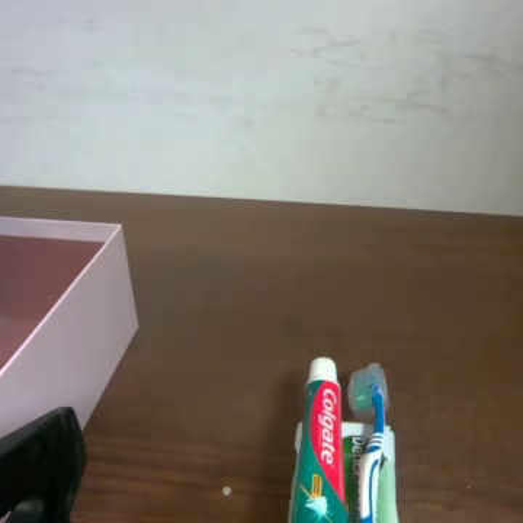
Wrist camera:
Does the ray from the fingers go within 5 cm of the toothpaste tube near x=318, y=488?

no

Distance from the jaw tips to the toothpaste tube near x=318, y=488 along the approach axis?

8.2 cm

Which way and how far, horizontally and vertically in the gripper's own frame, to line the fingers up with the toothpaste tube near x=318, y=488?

right: 0.4 cm, down: 11.5 cm

